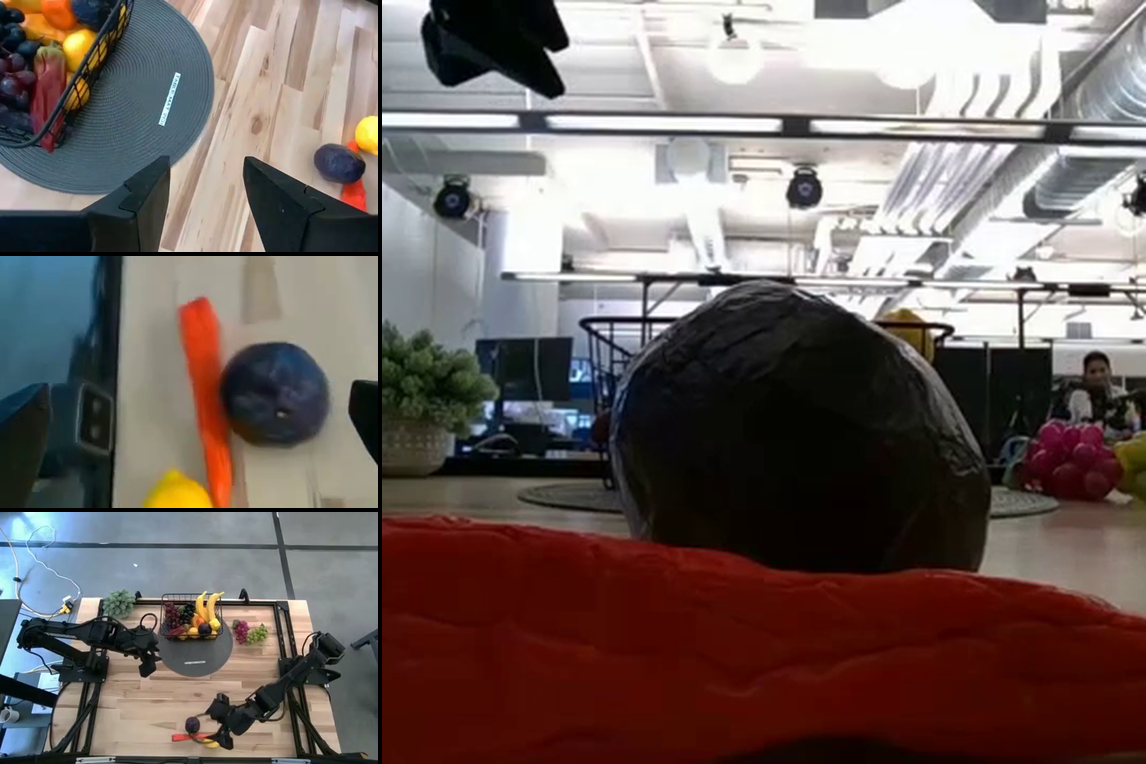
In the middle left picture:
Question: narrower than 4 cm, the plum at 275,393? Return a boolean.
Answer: false

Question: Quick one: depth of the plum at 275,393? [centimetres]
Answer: It's about 22.3 cm away.

